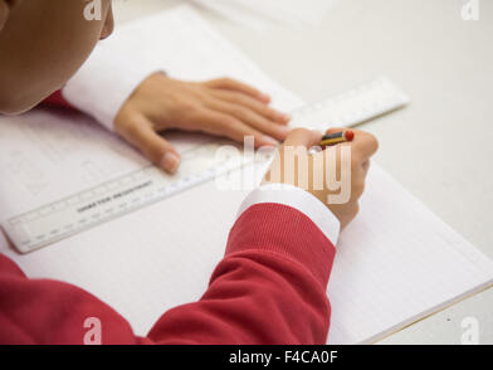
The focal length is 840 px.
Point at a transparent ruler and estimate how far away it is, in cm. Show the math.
Pixel: (188, 173)
Edge pixels: (10, 237), (399, 89)
Size in the image = √((399 - 10)² + (237 - 89)²) = 416 px
Physical size ≈ 30.7 cm
Depth = focal length · physical size / size in the image = 840 · 30.7 / 416 = 62.0 cm
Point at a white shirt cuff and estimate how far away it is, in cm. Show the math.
Pixel: (298, 204)
Edge pixels: (254, 190), (338, 223)
Size in the image = √((338 - 254)² + (223 - 190)²) = 90 px
Physical size ≈ 6.0 cm
Depth = focal length · physical size / size in the image = 840 · 6.0 / 90 = 56.0 cm
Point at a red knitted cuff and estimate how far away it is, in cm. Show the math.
Pixel: (283, 237)
Edge pixels: (238, 219), (333, 257)
Size in the image = √((333 - 238)² + (257 - 219)²) = 102 px
Physical size ≈ 6.6 cm
Depth = focal length · physical size / size in the image = 840 · 6.6 / 102 = 54.4 cm
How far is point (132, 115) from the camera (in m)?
0.658
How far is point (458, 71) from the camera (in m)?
0.716
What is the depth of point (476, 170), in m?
0.628
